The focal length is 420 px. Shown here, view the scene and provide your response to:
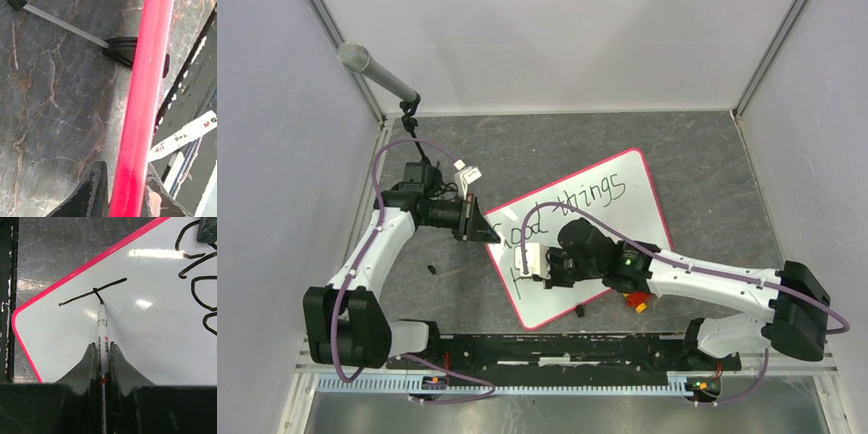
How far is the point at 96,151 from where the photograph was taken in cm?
36.9

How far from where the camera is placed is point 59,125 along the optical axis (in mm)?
340

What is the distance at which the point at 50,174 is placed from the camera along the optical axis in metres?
0.334

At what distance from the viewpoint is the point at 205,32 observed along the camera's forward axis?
0.489 meters

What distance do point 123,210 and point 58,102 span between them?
0.242 m

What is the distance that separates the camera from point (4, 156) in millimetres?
306

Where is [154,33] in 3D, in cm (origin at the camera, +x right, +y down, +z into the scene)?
(1.2, -2.0, 11.2)

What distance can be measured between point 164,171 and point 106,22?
0.164 metres

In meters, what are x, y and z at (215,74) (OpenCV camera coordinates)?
(0.129, -0.041, 0.500)

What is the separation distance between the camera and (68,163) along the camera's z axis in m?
0.347

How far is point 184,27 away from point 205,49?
44 mm

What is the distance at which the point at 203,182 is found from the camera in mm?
479

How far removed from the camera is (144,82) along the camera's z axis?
0.360 feet

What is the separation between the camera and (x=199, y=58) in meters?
0.477

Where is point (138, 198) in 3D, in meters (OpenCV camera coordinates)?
(0.008, 0.023, 0.106)
